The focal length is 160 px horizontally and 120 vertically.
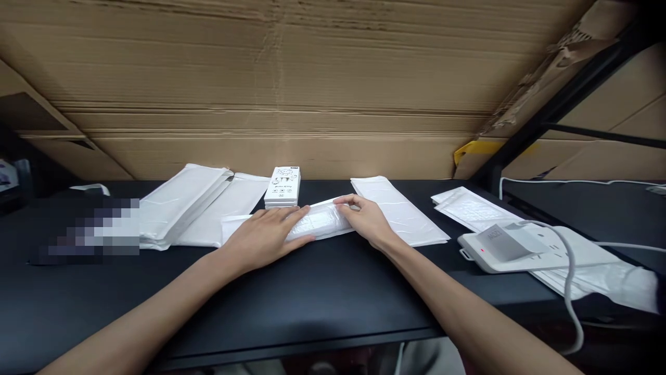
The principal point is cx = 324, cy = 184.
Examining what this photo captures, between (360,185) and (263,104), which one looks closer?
(263,104)

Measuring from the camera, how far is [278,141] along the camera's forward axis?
39.6 cm

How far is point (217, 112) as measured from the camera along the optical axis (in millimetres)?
332

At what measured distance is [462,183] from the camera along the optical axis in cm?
53.9

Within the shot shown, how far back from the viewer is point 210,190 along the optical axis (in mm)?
341

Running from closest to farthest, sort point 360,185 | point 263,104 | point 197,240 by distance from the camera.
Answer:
point 197,240
point 263,104
point 360,185

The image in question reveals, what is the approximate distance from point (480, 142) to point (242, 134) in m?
0.606

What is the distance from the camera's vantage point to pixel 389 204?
366mm

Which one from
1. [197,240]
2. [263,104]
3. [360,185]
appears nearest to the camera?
[197,240]

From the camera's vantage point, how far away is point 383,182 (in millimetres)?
445

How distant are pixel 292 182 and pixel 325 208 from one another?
0.129 meters

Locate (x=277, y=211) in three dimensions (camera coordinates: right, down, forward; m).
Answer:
(-0.078, 0.061, 0.268)

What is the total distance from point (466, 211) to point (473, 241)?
3.75 inches

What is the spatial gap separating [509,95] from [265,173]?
2.071 feet

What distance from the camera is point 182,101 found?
30.5 centimetres

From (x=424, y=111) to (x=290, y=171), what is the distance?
14.60 inches

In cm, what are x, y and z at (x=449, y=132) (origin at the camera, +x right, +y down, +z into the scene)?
(33.3, -17.8, 42.6)

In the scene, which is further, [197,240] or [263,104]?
[263,104]

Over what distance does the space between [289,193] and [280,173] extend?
0.096 metres

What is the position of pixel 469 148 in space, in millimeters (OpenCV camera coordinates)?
(401, -127, 443)

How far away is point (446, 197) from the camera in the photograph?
0.389m

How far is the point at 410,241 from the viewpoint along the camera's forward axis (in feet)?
0.937
